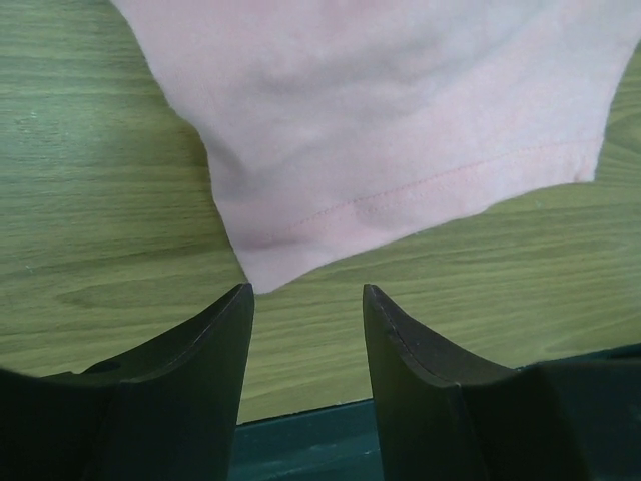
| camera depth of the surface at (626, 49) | 172 mm |
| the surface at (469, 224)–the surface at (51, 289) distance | 193 mm |
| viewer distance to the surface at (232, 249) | 170 mm |
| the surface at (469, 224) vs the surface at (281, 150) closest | The surface at (281, 150) |
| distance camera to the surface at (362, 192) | 172 mm |
